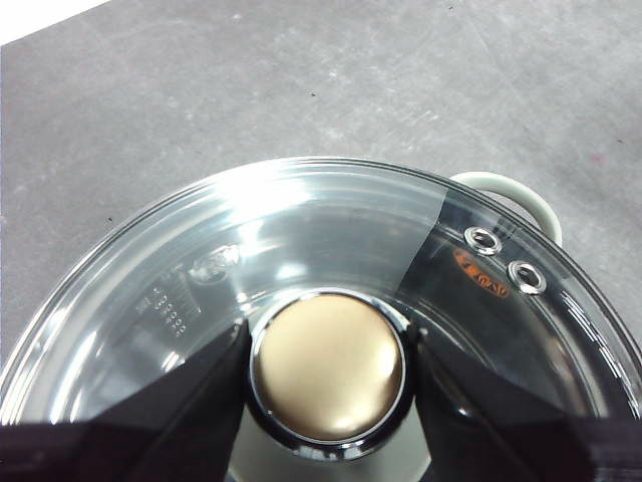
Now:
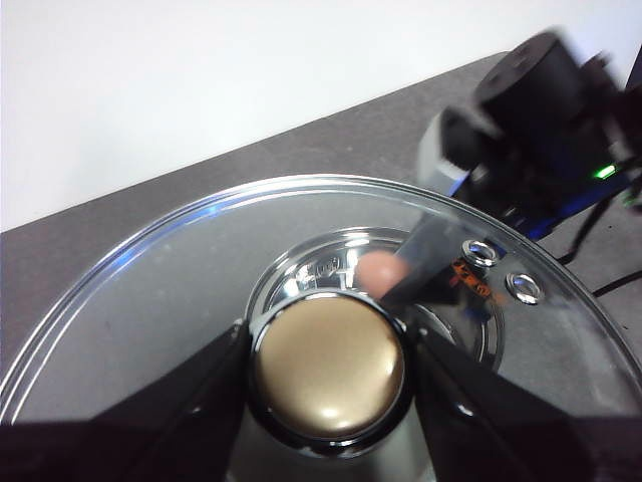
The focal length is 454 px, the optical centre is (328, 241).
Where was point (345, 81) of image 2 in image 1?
out of view
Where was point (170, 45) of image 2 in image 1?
out of view
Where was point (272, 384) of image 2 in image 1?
moved
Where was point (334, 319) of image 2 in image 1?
moved
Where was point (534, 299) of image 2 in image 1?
moved
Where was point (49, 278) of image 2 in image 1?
out of view
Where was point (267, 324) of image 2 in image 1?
moved
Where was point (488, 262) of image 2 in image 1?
moved
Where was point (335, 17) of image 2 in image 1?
out of view
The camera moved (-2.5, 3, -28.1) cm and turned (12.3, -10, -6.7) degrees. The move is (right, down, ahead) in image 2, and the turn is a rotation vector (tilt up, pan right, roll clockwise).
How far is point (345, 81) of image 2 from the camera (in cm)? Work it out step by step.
Same point in image 1: out of view, so can't triangulate
Depth by eye ≈ 88.9 cm
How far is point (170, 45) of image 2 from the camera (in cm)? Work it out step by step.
Same point in image 1: out of view, so can't triangulate
Depth by eye ≈ 68.9 cm
